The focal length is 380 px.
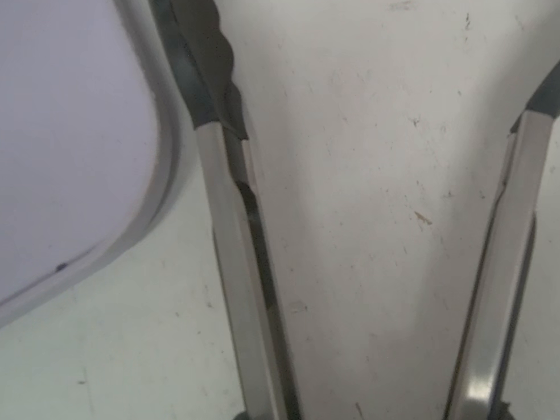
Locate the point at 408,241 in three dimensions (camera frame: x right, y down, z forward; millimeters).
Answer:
(36, 8, 102)

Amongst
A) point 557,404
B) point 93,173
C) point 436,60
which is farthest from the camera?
point 93,173

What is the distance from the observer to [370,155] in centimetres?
10.9

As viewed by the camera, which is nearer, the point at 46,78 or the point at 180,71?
the point at 180,71

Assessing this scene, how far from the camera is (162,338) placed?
116mm

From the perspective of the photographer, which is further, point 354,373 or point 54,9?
point 54,9

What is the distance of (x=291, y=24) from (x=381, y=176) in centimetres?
5.5

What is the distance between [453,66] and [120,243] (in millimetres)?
109

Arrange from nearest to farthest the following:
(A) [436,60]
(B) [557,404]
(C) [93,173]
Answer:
1. (B) [557,404]
2. (A) [436,60]
3. (C) [93,173]

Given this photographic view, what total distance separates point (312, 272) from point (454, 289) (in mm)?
39

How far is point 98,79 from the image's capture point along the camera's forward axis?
0.14 m

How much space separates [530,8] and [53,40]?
154mm

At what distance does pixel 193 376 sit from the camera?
0.366ft

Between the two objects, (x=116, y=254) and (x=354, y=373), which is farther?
(x=116, y=254)

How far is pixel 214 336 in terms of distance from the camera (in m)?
0.11

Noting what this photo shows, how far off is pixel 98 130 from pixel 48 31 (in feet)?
0.14

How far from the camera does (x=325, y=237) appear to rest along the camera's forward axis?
10.8 centimetres

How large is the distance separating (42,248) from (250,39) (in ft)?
0.29

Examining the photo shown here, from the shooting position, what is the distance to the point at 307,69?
0.12 meters

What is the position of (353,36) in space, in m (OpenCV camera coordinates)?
(0.024, -0.050, 0.117)

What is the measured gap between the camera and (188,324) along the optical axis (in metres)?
0.12

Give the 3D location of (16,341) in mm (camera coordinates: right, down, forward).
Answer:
(-77, 36, 128)

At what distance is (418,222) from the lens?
0.335 ft
